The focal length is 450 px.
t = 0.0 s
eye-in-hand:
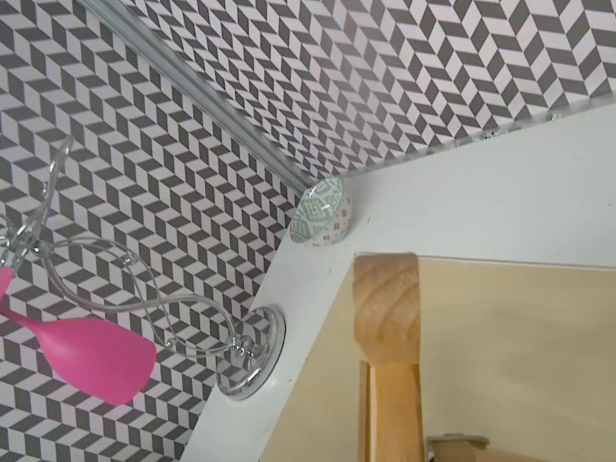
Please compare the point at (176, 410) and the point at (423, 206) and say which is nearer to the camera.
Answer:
The point at (423, 206).
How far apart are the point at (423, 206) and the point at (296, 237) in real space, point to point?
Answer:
0.212 meters.
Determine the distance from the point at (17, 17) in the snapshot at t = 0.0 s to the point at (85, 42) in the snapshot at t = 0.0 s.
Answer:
0.081 meters.
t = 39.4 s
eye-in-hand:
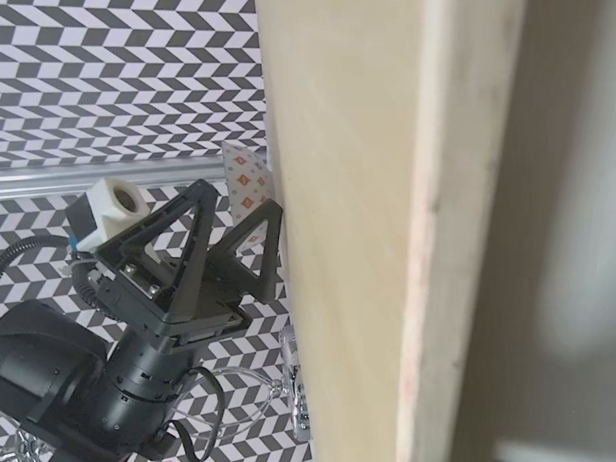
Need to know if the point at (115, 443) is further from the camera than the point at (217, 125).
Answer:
Nope.
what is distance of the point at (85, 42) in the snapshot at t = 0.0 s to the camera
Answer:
0.746 meters.
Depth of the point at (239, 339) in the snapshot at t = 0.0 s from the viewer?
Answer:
0.687 meters.
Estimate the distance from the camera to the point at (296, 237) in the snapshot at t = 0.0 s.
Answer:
0.708 meters.
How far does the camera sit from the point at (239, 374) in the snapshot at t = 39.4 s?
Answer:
0.710 meters.
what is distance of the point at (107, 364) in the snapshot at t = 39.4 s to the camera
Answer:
0.341 meters.
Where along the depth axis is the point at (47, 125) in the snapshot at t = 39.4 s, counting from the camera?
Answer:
0.657 meters.
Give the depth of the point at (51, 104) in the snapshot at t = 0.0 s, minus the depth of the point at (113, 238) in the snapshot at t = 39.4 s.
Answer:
0.401 meters.
